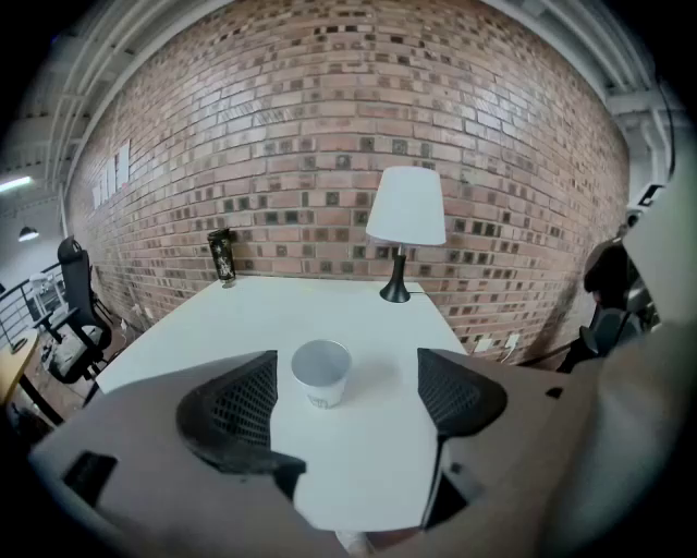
- closer one (pixel x=469, y=335, pixel x=279, y=244): Pixel x=279, y=244
- depth reading for pixel x=492, y=250: 55.6 cm
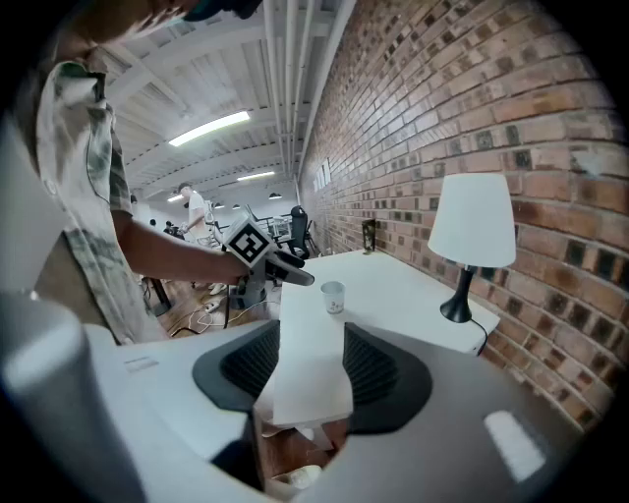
- closer one (pixel x=370, y=235, the cup at x=334, y=296): The cup at x=334, y=296
- depth reading for pixel x=255, y=305: 187.5 cm
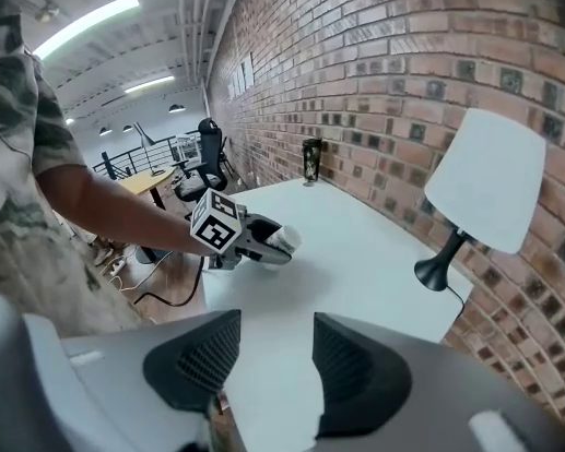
- closer one (the cup at x=283, y=241, pixel x=146, y=332): Pixel x=146, y=332
- depth reading for pixel x=258, y=281: 36.3 cm
